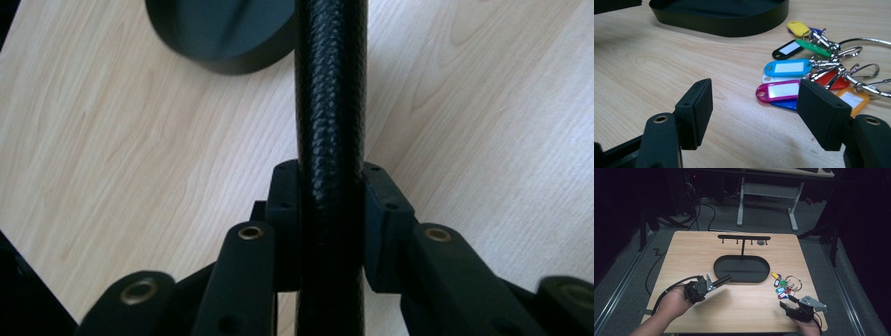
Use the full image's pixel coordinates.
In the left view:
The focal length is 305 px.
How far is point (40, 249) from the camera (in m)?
0.32
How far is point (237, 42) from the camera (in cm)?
24.9
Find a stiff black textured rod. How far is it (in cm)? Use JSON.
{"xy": [331, 105], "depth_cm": 8.8}
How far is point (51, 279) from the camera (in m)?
0.31
